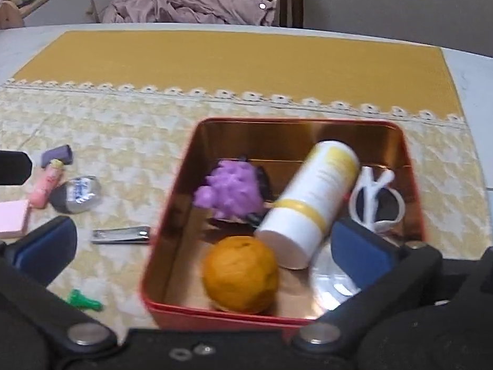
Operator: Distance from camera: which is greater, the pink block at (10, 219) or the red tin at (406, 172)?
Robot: The pink block is further away.
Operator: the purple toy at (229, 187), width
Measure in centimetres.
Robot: Probably around 5.0 centimetres.
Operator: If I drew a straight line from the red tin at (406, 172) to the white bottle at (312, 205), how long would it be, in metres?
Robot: roughly 0.082 metres
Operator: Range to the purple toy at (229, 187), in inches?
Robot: Somewhere near 11.8 inches.
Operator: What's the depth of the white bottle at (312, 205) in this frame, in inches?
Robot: About 10.8 inches.
